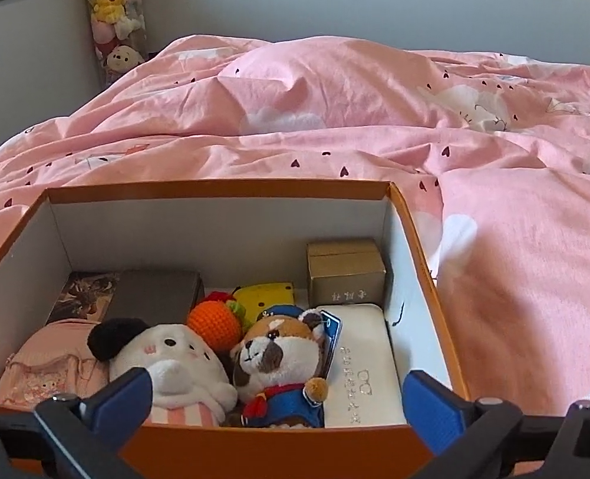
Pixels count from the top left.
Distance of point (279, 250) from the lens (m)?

approximately 0.380 m

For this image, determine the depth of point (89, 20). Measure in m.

approximately 1.803 m

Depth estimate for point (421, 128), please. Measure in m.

approximately 0.567 m

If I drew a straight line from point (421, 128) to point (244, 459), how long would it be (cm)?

approximately 49.9 cm

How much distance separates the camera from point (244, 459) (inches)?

approximately 7.0 in

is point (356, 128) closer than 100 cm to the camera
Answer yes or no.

yes

